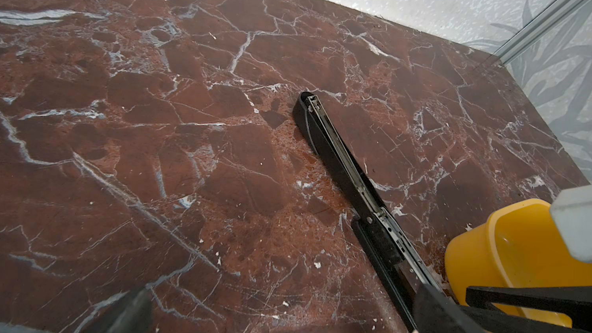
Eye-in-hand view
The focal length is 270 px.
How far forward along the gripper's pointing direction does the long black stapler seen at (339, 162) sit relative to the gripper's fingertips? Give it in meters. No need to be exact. 0.17
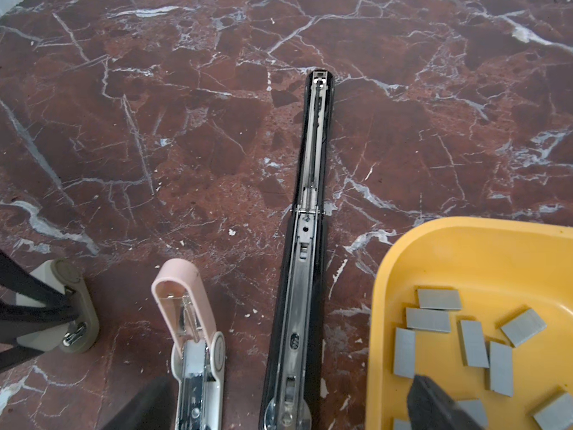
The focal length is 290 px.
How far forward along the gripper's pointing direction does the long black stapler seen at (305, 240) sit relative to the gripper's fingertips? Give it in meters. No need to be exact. 0.11
